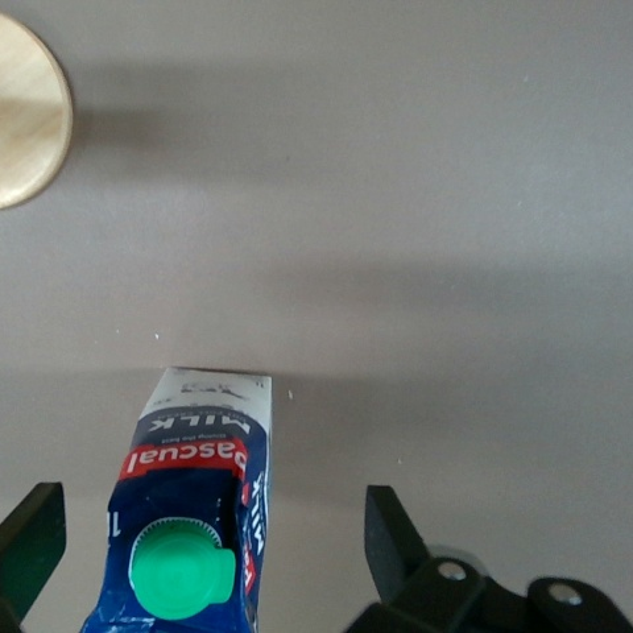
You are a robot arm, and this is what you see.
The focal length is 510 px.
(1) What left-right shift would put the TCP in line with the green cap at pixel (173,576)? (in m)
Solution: Left by 0.014 meters.
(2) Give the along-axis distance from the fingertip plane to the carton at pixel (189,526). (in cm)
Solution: 0.9 centimeters.
